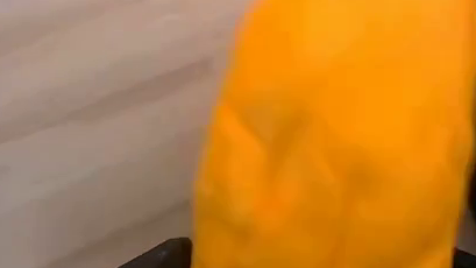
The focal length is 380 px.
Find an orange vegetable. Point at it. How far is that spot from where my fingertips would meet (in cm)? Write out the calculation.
Where the fingertips would meet: pixel (306, 253), depth: about 10.9 cm
Orange vegetable: pixel (336, 185), depth: about 6.9 cm
Ahead = object depth - fingertip depth = 6.9 - 10.9 = -4.0 cm
Right of the fingertips: about 0.2 cm
Down from the fingertips: about -1.9 cm
Straight-line distance = sqrt(ahead^2 + right^2 + down^2) = sqrt((-4.0)^2 + 0.2^2 + (-1.9)^2) = 4.4 cm
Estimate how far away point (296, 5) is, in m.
0.07
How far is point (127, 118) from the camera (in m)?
0.11
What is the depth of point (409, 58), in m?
0.07
